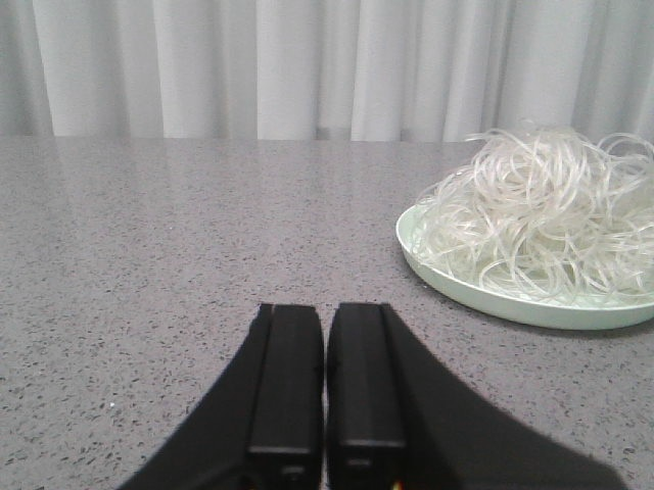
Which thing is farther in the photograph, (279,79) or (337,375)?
(279,79)

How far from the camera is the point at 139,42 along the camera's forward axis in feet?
2.269

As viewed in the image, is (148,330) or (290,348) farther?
(148,330)

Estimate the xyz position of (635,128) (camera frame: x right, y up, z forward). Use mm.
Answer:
(429, 132, 706)

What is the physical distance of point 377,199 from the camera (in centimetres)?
47.5

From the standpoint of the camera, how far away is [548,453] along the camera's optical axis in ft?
0.209

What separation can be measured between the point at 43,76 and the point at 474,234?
662 mm

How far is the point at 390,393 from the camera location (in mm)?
86

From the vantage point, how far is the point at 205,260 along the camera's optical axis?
13.85 inches

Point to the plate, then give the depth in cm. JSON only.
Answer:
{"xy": [491, 300], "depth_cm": 27.9}

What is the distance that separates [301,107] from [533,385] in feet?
1.742

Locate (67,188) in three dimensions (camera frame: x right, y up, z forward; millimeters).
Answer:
(-255, 33, 495)

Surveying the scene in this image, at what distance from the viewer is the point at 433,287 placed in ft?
1.027

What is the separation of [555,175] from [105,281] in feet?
0.947

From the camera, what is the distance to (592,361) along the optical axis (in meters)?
0.254

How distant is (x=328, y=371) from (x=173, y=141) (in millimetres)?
634

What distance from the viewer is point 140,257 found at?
35.6cm

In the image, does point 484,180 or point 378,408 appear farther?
point 484,180
